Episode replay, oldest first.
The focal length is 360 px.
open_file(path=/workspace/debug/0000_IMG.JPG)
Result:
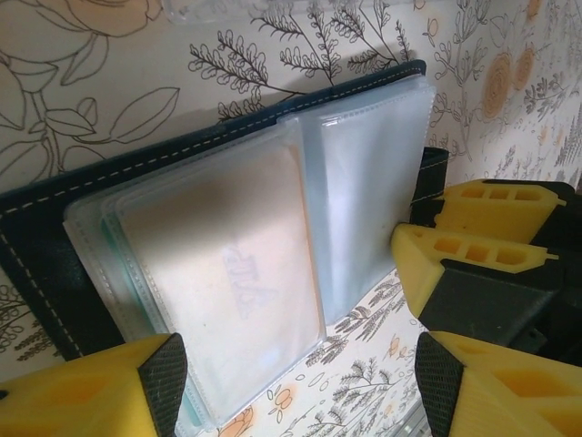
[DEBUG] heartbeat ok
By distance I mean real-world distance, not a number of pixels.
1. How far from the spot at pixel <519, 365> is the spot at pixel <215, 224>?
The distance is about 7.5 centimeters.
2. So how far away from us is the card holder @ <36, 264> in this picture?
Somewhere near 7.6 centimeters.
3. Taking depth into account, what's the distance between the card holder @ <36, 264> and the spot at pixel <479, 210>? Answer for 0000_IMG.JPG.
About 17.4 centimeters apart.
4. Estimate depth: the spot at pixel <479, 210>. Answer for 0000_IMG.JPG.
Somewhere near 17.0 centimeters.
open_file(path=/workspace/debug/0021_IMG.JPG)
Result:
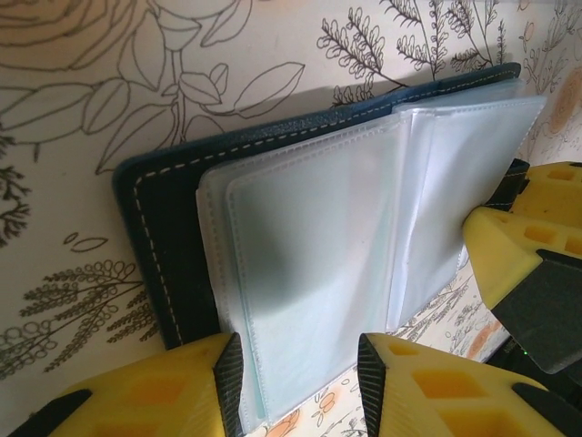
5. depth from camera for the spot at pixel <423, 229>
Estimated at 13.1 centimeters.
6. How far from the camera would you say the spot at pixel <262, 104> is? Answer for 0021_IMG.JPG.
The spot at pixel <262, 104> sits about 8.0 centimeters away.
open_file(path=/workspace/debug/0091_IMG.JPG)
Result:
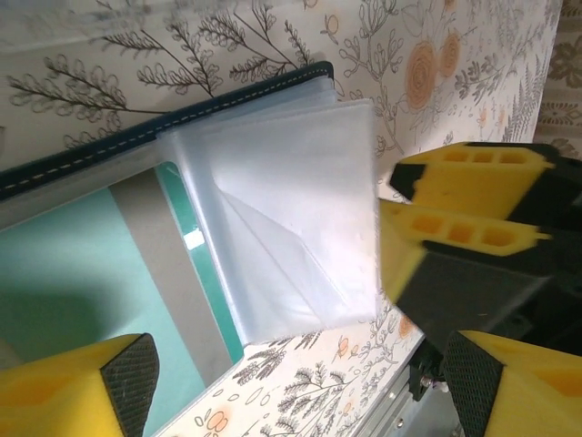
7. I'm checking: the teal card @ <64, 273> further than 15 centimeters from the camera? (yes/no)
no
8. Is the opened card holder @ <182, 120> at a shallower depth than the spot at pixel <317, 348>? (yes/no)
yes
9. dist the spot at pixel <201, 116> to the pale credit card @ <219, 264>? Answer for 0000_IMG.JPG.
About 4.1 centimeters.
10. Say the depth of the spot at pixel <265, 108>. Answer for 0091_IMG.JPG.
About 12.3 centimeters.
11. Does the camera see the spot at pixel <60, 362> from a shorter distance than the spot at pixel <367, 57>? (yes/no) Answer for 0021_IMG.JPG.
yes
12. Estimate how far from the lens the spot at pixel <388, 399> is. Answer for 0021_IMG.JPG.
The spot at pixel <388, 399> sits about 6.7 centimeters away.
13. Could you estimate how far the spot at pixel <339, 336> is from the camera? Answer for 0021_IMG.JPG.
Roughly 12.6 centimeters.
